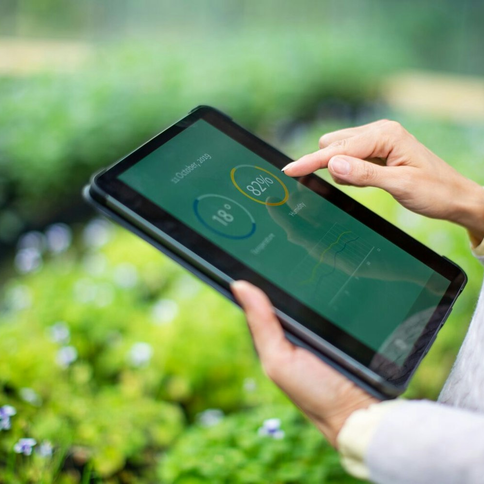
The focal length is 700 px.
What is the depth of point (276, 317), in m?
0.424
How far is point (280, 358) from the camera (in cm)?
42.1
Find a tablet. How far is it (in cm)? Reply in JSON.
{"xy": [285, 245], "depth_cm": 45.3}
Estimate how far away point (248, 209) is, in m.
0.465
